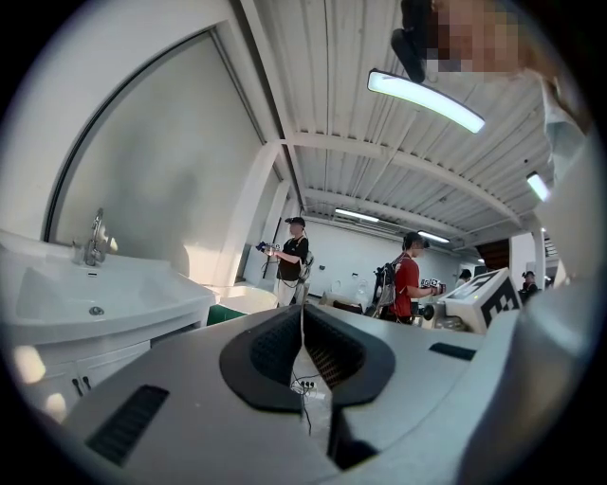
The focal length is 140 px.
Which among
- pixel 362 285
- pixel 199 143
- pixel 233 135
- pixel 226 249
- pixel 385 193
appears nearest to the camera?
pixel 199 143

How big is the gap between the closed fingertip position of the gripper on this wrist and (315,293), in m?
4.065

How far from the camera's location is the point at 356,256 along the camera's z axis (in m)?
3.895

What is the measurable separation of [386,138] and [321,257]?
10.386ft

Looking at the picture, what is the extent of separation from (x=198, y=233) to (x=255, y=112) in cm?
142.9

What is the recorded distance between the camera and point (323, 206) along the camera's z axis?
379.7 cm

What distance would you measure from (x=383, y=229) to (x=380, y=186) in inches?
68.86

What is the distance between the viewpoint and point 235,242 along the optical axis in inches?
59.18

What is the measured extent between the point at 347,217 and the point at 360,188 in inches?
47.95

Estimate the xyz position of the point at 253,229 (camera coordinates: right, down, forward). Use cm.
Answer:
(-72.7, -15.1, 213.1)

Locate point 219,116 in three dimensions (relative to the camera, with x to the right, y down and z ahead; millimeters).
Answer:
(-687, -1037, 882)

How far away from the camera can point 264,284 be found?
262.5 cm

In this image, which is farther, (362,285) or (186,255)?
(362,285)

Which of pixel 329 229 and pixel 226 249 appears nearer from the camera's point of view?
pixel 226 249

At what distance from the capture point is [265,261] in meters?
2.394

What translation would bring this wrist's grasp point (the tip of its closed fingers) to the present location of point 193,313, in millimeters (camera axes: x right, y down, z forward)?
(-457, 257, 368)

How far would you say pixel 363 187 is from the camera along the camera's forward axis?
260.6cm

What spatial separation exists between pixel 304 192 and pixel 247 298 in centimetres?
258.6

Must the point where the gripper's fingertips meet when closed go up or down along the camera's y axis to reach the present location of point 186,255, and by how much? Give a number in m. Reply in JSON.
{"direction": "down", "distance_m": 0.078}

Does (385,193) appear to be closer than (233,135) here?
No

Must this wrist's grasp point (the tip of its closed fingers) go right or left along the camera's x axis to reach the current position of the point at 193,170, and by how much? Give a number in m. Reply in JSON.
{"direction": "left", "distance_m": 0.819}

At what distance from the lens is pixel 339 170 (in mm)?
2337

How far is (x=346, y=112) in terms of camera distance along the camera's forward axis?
125.1 centimetres

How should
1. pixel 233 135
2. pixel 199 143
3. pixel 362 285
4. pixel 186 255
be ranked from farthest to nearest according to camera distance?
pixel 362 285 → pixel 233 135 → pixel 186 255 → pixel 199 143

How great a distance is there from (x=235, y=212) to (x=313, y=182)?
6.493ft

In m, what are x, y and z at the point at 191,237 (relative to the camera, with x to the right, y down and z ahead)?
(-0.912, -0.018, 1.016)

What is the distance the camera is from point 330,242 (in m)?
4.030
